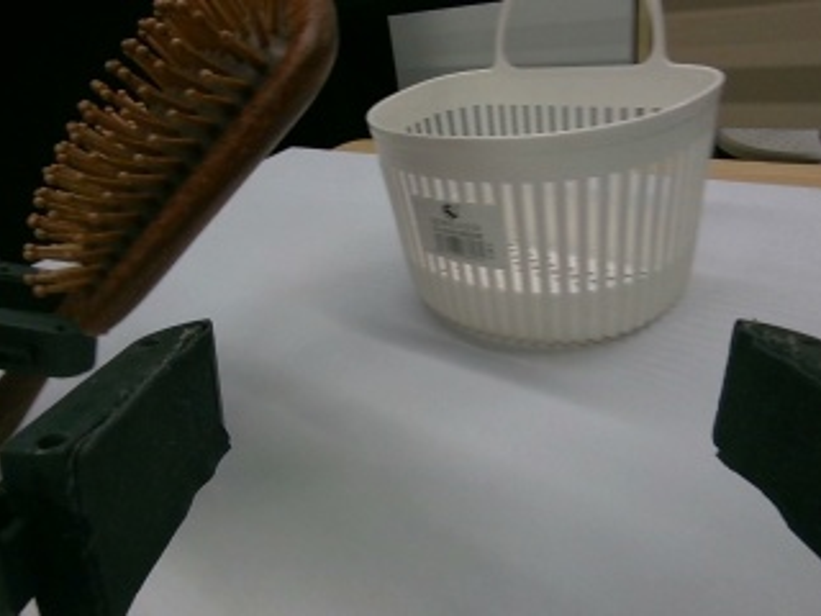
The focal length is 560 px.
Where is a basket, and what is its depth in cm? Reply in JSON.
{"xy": [545, 160], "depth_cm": 20.3}
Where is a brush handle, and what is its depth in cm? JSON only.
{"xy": [1, 411], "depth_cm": 20.6}
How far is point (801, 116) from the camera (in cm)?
119.5
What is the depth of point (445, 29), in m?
1.545
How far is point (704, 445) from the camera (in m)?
0.195
